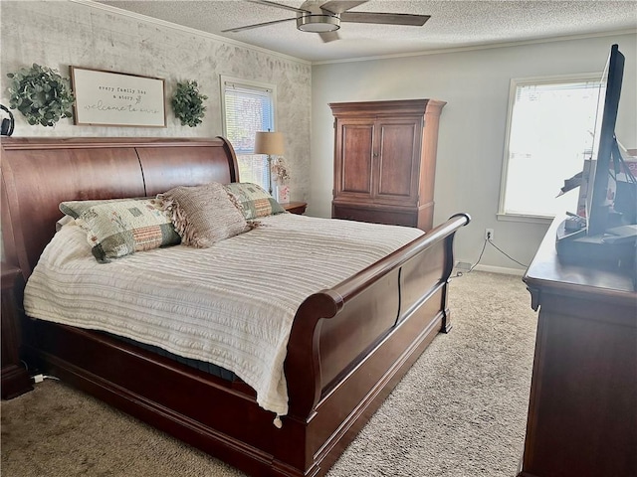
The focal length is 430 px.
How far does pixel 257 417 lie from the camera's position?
1.80m

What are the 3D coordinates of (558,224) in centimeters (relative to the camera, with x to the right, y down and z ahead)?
(127, -8, 229)

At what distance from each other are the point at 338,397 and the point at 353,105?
3.49 m

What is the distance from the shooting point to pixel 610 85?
1415 mm

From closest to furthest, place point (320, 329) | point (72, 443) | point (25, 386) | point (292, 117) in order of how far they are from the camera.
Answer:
1. point (320, 329)
2. point (72, 443)
3. point (25, 386)
4. point (292, 117)

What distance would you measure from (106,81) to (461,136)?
351cm

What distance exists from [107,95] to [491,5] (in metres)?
2.91

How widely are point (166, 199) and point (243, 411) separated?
1.69 m

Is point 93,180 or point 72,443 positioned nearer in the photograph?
point 72,443

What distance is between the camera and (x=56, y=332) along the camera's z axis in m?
2.55

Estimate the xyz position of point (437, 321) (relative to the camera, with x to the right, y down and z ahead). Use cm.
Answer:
(88, 61, 319)

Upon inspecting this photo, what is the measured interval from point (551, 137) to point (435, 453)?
11.7 ft

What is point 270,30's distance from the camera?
12.8 ft

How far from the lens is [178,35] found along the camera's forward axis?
3.77 meters

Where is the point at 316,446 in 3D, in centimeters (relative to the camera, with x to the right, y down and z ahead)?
(-1, 86, 179)

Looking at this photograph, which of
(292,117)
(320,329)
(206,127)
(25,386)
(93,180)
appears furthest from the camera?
(292,117)

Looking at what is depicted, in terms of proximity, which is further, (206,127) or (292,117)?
(292,117)

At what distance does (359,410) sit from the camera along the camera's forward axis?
84.5 inches

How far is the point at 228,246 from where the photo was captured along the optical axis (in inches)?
109

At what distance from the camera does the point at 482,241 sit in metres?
4.83

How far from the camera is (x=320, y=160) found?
566cm

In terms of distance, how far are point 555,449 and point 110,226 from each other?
2437mm

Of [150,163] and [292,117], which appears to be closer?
[150,163]
